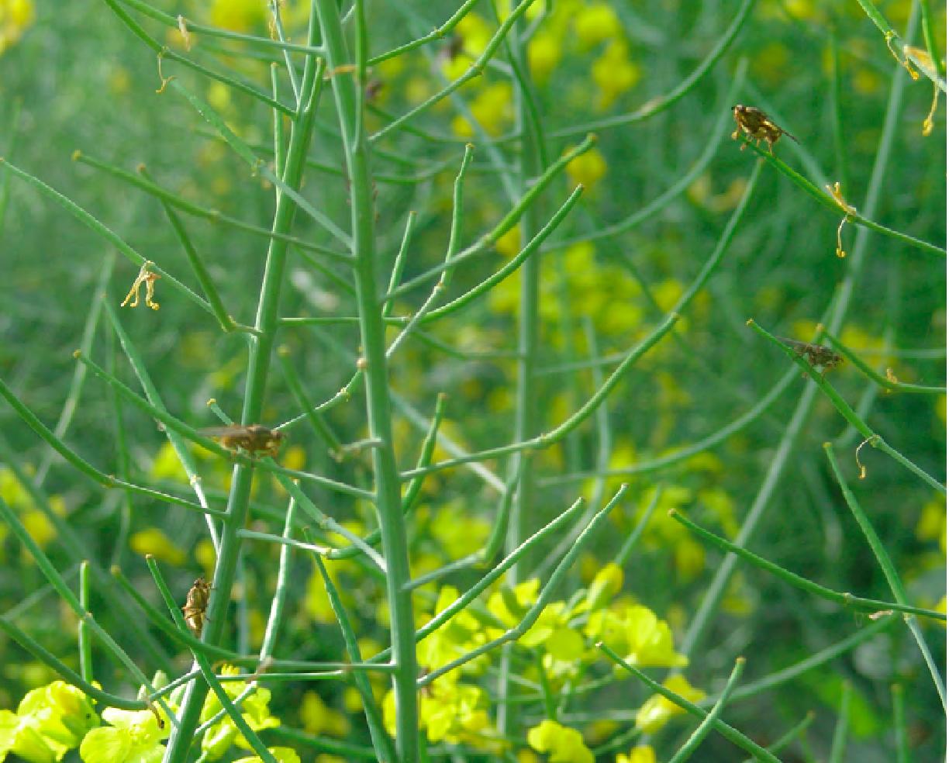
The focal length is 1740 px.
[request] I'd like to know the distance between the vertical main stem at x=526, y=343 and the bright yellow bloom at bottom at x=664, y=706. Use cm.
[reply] 7.6
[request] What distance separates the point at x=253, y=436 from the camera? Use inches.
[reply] 7.3
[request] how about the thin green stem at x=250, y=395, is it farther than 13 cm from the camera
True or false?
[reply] true
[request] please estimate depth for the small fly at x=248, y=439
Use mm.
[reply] 184
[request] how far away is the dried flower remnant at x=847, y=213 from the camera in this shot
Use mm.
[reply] 195
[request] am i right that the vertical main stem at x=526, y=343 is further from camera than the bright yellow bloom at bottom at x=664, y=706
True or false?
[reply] true
